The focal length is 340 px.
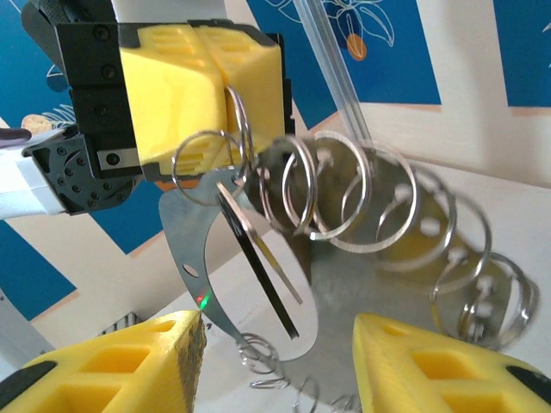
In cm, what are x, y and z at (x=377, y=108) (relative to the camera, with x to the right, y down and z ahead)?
(24.5, -23.1, 79.6)

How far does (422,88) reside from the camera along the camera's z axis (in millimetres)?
643

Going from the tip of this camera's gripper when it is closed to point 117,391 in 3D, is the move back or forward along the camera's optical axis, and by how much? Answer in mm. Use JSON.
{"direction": "back", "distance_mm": 36}

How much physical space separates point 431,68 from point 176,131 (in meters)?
0.631

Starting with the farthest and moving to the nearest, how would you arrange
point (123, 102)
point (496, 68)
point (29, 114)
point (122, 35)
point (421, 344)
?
1. point (29, 114)
2. point (496, 68)
3. point (123, 102)
4. point (122, 35)
5. point (421, 344)

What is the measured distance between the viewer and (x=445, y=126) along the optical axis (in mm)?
648

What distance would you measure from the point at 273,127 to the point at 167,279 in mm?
768

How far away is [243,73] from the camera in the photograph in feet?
0.297

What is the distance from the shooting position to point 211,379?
0.528m

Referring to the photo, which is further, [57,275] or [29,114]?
[57,275]

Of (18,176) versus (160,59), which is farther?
(18,176)

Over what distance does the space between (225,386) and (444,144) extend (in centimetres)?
60.1

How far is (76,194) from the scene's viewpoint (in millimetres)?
245

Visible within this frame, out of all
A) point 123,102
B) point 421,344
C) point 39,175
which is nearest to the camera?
point 421,344

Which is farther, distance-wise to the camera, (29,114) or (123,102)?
(29,114)

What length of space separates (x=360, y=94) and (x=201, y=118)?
2.652 ft

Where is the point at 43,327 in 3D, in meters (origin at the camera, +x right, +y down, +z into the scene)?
(-0.498, 0.262, 0.724)

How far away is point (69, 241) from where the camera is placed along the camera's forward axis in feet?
2.274

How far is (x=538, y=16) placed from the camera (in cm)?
41.9

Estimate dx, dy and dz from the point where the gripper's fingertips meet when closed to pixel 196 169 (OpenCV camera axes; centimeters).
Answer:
(-2.9, -4.7, 2.6)

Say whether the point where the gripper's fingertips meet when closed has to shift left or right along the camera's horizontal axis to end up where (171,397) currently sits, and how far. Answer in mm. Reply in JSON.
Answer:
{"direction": "left", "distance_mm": 23}

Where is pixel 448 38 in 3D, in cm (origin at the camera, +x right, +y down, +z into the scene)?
(27.9, -26.9, 53.6)

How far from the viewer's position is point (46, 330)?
728 millimetres

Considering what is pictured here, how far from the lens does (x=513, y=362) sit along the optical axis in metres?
0.065

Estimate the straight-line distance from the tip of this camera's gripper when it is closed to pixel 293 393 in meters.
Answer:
0.413

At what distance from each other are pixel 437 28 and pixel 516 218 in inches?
12.74

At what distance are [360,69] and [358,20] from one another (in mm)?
110
